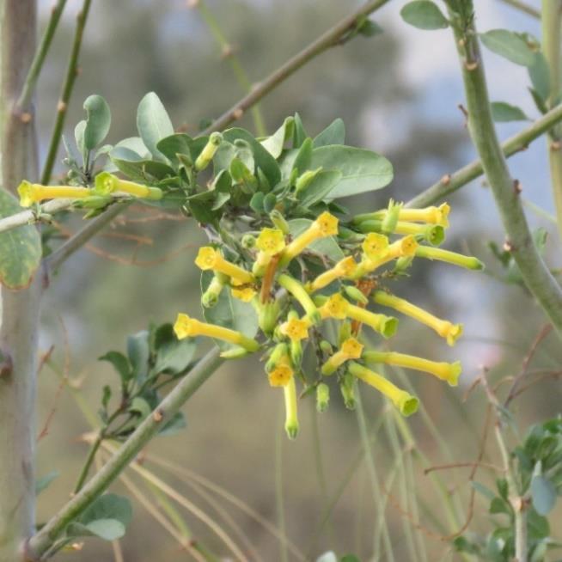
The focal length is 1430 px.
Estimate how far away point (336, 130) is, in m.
0.56
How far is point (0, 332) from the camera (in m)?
0.67
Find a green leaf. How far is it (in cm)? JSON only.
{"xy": [353, 168], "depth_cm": 52.5}
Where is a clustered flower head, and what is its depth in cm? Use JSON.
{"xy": [329, 301], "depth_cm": 47.4}
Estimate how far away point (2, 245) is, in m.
0.53
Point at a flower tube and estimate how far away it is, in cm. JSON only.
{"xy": [418, 364], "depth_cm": 52.2}
